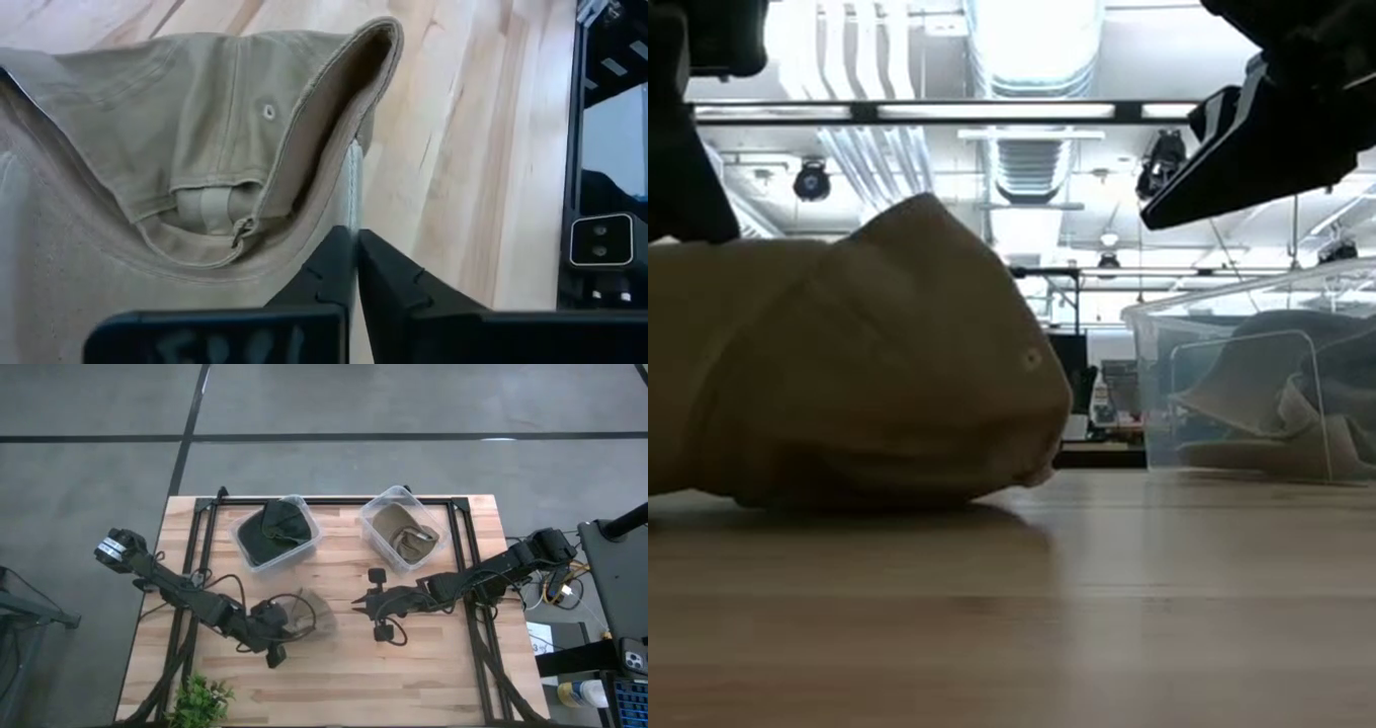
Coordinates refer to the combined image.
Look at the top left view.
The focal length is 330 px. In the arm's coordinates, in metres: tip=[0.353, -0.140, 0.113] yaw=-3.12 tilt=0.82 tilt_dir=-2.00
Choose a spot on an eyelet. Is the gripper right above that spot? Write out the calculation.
Eyelet: at (269, 110)
Spot straight below the gripper: (281, 269)
Gap right in the picture ≈ -0.016 m
Gap up in the picture ≈ 0.090 m
Picture right, in the arm's axes = (cos(yaw), sin(yaw)) = (cos(-3.12), sin(-3.12)) = (-1.000, -0.022)
Picture up, in the arm's axes = (-sin(yaw), cos(yaw)) = (0.022, -1.000)
Move = gap right · picture right + gap up · picture up = -0.016 · (-1.000, -0.022) + 0.090 · (0.022, -1.000) = (0.018, -0.090) m
Goal = tip + move = (0.353, -0.140) + (0.018, -0.090) = (0.371, -0.230) m
Distance to move = √(0.018² + (-0.090)²) = 0.092 m
Lined up (within 0.02 m)? 0.092 ≥ 0.02, so no
